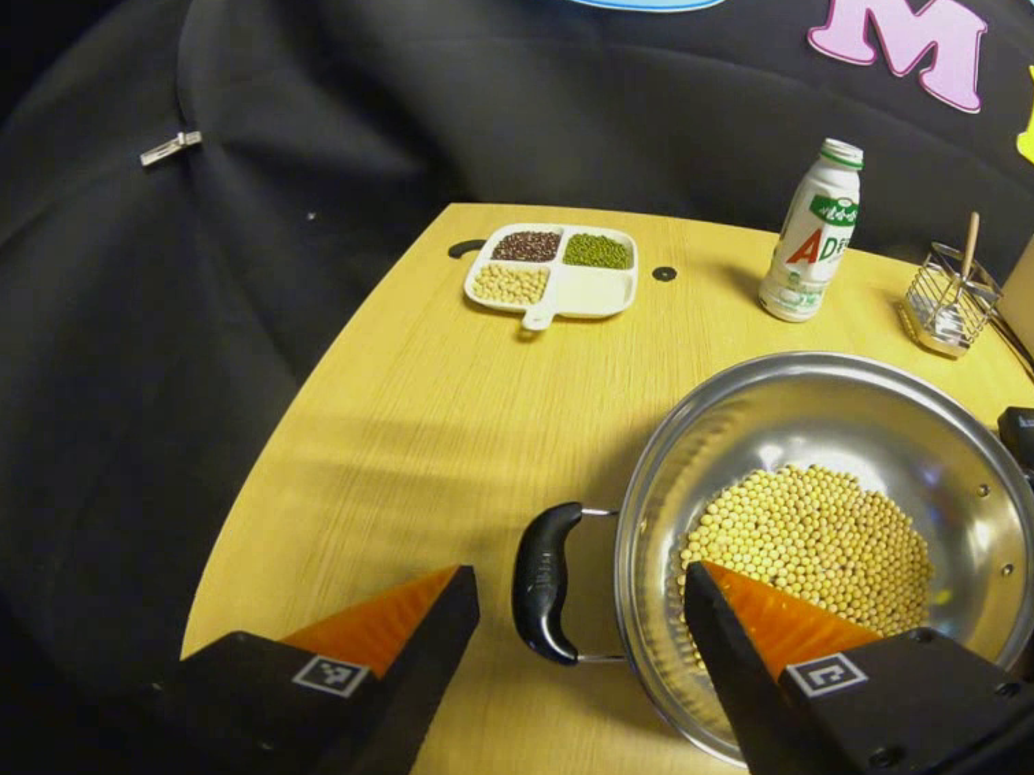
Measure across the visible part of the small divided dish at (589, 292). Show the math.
Physical size ≈ 16.4 cm
Edges: (466, 277), (636, 277)
Size in the image = 636 − 466 = 170 px
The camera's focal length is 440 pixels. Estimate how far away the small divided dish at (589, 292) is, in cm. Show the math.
Distance = focal length × physical size ÷ size in the image = 440 × 16.4 ÷ 170 = 42.4 cm
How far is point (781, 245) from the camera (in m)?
0.370
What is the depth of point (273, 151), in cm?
44.8
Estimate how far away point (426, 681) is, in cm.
8.6
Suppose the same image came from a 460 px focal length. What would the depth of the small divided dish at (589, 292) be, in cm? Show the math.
Distance = focal length × physical size ÷ size in the image = 460 × 16.4 ÷ 170 = 44.4 cm
